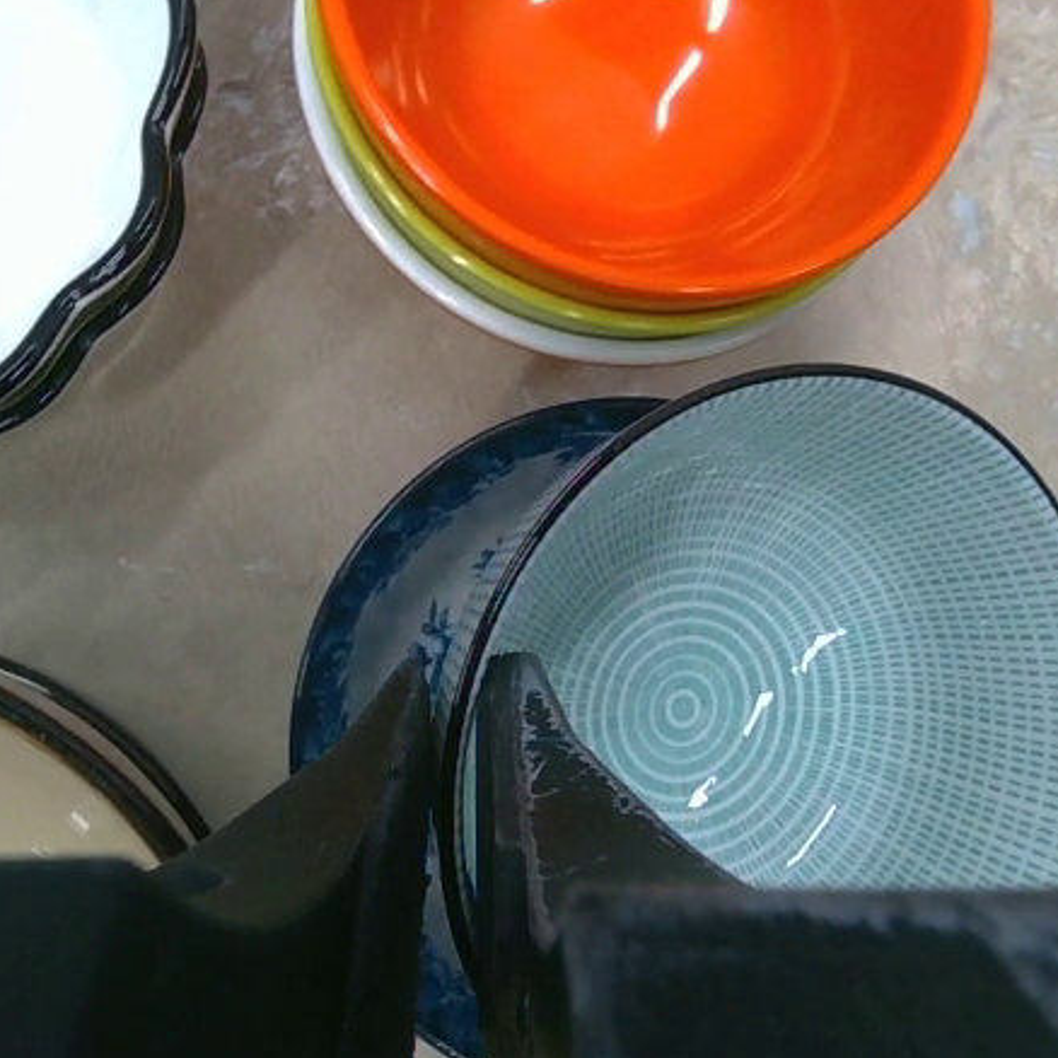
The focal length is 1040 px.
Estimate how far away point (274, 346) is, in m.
0.229
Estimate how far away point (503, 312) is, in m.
0.179
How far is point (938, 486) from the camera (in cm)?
16.3
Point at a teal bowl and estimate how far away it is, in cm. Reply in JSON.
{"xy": [795, 593], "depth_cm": 17.5}
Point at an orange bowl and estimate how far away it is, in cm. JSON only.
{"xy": [667, 97], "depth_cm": 19.5}
